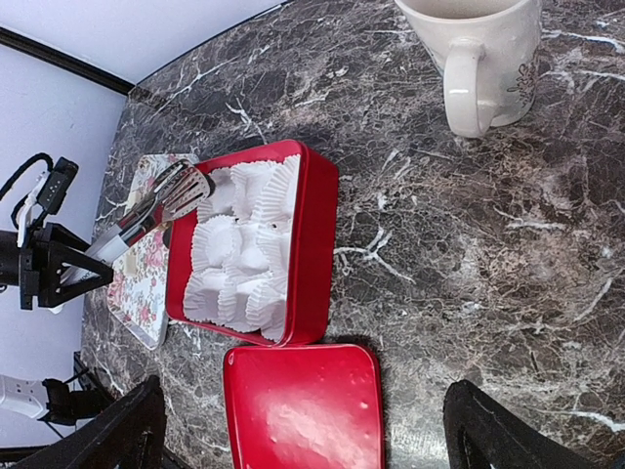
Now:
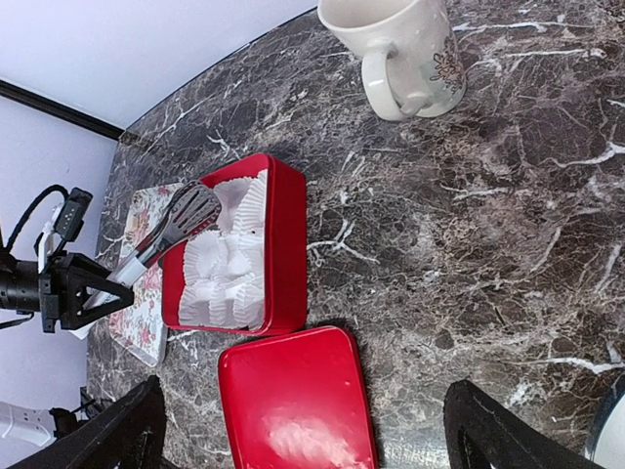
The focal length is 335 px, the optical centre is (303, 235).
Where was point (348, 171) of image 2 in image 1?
[389, 172]
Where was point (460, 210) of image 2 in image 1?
[512, 240]
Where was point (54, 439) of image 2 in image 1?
[46, 412]
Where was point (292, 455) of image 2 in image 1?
[296, 465]
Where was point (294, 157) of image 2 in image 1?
[327, 144]
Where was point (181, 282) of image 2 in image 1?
[188, 267]
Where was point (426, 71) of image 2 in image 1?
[506, 81]
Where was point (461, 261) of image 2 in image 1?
[505, 297]
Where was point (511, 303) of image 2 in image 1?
[548, 350]
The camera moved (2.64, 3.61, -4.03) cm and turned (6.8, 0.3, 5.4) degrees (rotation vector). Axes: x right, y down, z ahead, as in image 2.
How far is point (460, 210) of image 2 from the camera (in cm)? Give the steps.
In image 1: (512, 240)
Lens distortion: too large to triangulate
Estimated depth ~ 26.2 cm
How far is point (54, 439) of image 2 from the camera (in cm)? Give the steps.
In image 1: (46, 412)
Lens distortion: too large to triangulate
Estimated depth ~ 41.4 cm
